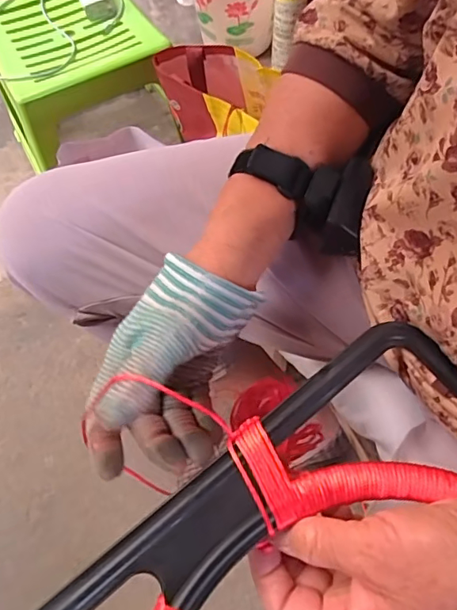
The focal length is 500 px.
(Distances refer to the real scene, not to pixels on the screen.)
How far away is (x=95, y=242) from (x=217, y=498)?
0.780ft

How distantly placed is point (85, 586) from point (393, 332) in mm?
211

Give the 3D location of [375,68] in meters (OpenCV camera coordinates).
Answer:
(0.100, -0.162, 0.330)

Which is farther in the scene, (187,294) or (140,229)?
(140,229)

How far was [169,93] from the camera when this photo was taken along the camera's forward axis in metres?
0.74

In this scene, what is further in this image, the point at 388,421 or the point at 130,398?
the point at 388,421

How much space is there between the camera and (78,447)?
2.522 feet

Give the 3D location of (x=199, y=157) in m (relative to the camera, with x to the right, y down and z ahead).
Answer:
(-0.024, -0.131, 0.430)

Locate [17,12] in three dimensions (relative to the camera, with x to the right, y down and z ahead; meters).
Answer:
(-0.341, -0.478, 0.793)

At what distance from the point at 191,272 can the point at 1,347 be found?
0.64m

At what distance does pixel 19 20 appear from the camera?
0.79 m

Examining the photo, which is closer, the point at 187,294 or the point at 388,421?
the point at 187,294

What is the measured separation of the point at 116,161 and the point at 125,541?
1.019ft

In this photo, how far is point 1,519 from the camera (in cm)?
73.2

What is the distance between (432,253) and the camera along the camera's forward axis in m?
0.28

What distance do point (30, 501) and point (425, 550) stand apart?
656 millimetres

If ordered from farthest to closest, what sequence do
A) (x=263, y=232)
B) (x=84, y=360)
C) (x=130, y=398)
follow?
(x=84, y=360) > (x=263, y=232) > (x=130, y=398)

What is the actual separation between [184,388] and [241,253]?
0.10 meters

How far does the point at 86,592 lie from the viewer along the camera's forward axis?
241 millimetres

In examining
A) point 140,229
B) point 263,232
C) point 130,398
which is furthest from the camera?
point 140,229

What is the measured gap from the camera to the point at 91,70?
72.3cm

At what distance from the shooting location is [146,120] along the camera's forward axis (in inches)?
41.45

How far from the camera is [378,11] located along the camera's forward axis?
0.31 metres
